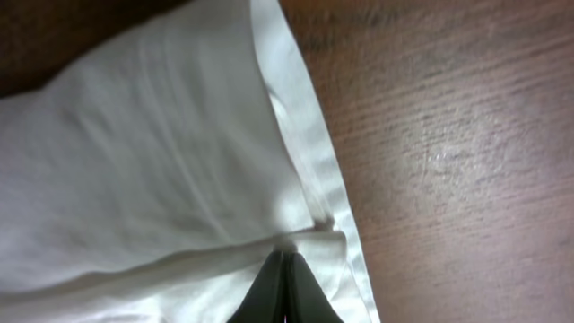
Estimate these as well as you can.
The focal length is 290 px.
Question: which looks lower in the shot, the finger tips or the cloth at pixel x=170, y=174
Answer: the finger tips

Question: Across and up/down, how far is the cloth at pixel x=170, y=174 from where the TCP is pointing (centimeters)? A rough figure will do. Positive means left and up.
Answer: [4, 3]

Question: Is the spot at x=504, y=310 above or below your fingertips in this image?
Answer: below

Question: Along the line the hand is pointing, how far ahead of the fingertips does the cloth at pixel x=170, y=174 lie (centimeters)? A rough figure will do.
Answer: 1

